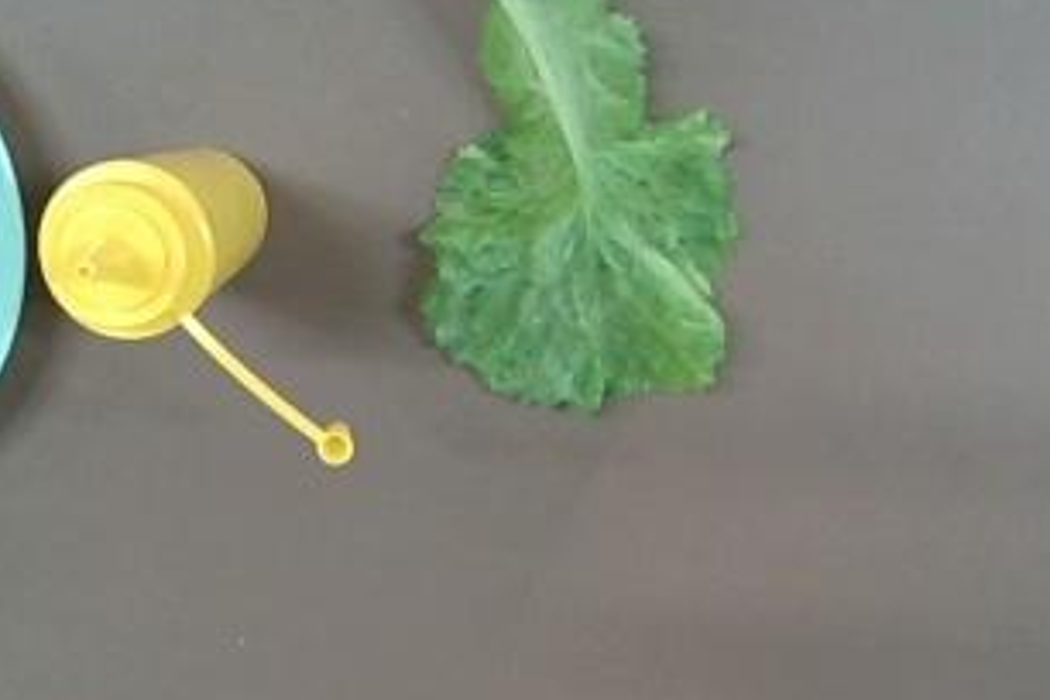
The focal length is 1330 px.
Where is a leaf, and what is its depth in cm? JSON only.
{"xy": [585, 228], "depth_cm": 47.2}
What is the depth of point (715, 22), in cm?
47.2
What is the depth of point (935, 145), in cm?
48.2
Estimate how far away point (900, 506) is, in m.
0.521
